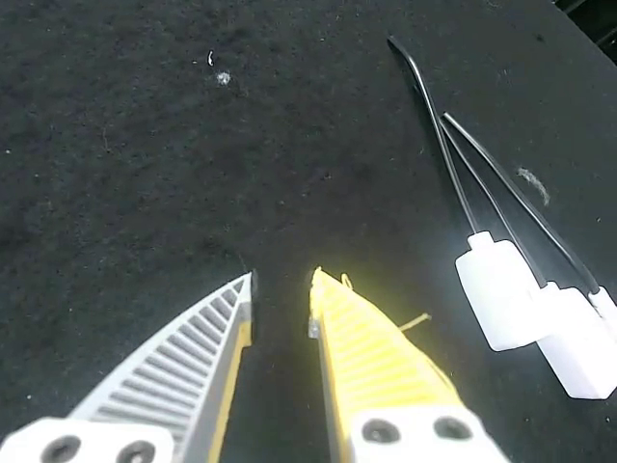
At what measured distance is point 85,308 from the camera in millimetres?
160

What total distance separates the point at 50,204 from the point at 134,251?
1.38 inches

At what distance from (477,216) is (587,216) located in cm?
8.4

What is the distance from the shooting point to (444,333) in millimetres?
206

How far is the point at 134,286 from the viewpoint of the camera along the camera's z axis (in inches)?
6.59

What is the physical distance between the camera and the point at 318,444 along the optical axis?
0.564ft

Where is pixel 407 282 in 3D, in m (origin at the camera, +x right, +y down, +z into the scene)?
(0.052, 0.027, 0.208)

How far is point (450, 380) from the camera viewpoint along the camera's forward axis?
200 millimetres

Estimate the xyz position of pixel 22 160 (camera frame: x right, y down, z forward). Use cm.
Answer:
(-10.5, -2.5, 16.9)

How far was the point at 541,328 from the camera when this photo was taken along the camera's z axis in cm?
20.0

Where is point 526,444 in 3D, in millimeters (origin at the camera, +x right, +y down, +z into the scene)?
(106, 101, 202)

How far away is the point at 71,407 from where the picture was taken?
0.488ft

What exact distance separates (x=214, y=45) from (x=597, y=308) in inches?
9.16

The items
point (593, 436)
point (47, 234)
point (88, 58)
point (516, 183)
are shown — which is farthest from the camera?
point (516, 183)

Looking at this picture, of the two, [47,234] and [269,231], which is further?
[269,231]

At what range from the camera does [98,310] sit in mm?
161

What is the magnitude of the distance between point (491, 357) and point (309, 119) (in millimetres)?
145

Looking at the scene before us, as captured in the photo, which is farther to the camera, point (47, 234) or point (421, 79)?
point (421, 79)

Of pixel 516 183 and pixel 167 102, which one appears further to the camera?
pixel 516 183

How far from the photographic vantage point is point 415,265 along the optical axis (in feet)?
0.698

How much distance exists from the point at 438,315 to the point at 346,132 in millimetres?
100

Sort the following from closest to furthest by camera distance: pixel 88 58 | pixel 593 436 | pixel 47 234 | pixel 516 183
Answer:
pixel 47 234 < pixel 88 58 < pixel 593 436 < pixel 516 183

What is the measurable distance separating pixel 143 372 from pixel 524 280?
18.2 centimetres
